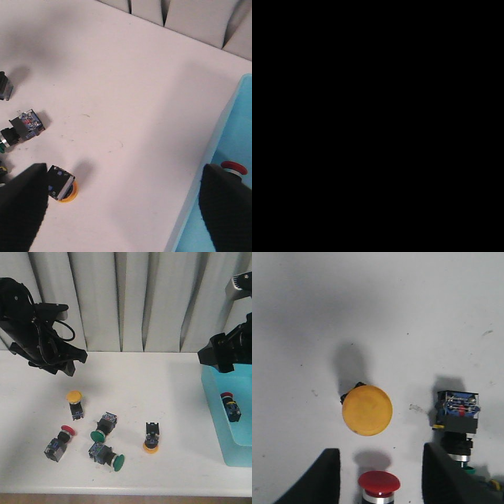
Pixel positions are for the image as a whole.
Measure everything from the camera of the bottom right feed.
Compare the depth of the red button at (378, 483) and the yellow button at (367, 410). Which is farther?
The red button.

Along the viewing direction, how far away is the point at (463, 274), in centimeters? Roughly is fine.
32 cm.

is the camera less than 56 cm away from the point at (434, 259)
Yes.

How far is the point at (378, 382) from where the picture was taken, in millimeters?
290 mm.

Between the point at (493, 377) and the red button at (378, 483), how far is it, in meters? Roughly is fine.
0.17 m.

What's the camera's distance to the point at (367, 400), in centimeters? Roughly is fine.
22 cm.

